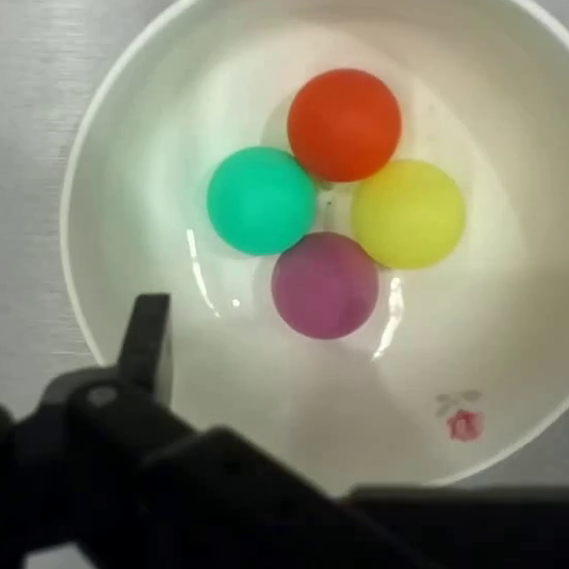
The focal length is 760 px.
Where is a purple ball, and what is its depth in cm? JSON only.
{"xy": [323, 287], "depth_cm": 26.9}
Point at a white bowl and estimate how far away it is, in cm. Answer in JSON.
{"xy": [523, 344], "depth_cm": 25.0}
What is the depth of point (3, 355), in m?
0.335
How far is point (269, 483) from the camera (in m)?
0.089
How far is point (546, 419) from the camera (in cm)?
23.3
